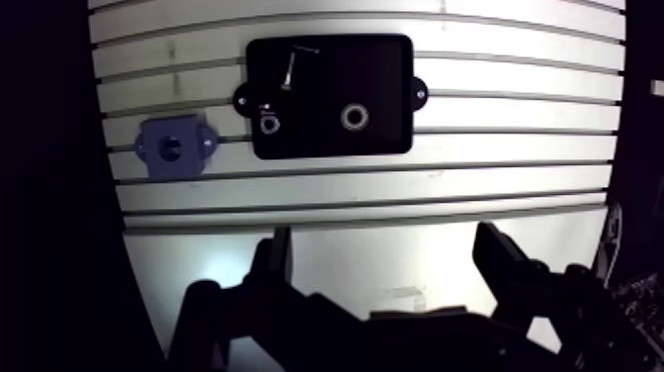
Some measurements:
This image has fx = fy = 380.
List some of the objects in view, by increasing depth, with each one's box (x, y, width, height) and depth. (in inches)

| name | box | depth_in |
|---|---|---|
| metal ring | [341, 103, 28, 29] | 18.0 |
| purple plastic block | [134, 116, 83, 64] | 19.0 |

